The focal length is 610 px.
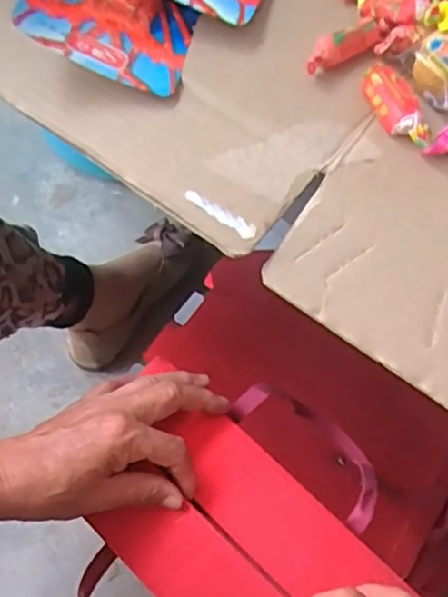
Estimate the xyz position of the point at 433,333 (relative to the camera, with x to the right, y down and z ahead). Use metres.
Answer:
(0.114, 0.019, 0.338)

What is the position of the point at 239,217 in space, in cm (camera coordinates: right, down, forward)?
(0.9, -4.5, 34.8)

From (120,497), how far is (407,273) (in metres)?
0.22

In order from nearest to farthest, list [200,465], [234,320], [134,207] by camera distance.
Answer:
1. [200,465]
2. [234,320]
3. [134,207]

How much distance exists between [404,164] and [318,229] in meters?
0.06

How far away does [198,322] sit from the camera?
705mm

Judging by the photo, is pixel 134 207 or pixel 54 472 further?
pixel 134 207

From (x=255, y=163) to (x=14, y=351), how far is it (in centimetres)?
51.9

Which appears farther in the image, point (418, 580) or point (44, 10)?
point (418, 580)

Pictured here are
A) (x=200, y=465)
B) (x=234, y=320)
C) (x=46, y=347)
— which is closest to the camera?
(x=200, y=465)

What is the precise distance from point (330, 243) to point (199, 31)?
0.526 feet

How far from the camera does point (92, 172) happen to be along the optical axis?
0.88 meters

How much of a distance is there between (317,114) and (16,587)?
599 mm

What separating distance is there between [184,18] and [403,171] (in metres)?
0.17

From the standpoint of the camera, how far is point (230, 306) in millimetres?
703

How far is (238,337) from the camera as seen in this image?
701mm

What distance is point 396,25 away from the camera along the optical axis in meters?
0.38

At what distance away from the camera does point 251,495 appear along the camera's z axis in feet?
1.43

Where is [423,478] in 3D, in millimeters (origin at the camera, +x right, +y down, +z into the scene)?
(202, 183, 626)

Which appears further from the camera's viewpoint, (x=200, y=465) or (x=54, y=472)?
(x=200, y=465)

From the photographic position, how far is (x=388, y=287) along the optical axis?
0.34m

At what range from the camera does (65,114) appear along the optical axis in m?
0.37

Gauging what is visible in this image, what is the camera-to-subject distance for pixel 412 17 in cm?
38.2
